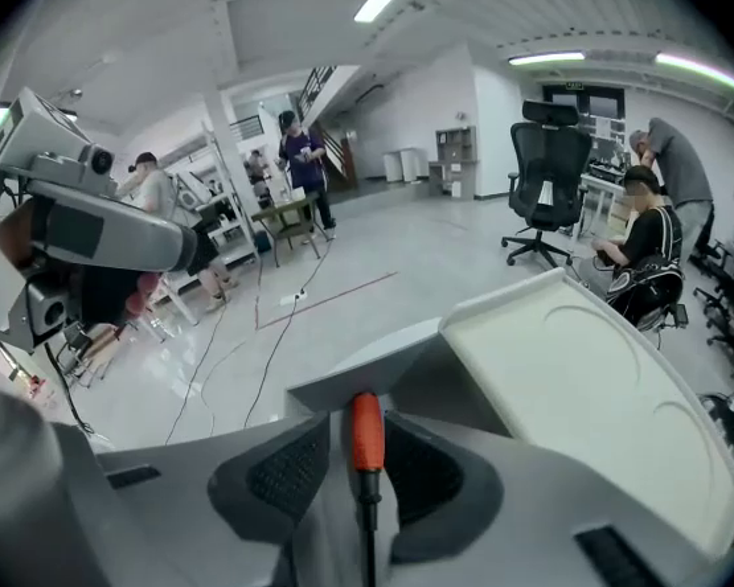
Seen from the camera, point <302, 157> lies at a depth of 1.93 metres.
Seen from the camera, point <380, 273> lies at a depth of 1.64 metres.
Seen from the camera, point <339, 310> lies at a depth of 1.33 metres.
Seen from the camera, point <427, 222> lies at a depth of 2.47 metres.
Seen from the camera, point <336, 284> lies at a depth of 1.60 metres.
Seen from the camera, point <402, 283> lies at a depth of 1.46 metres.
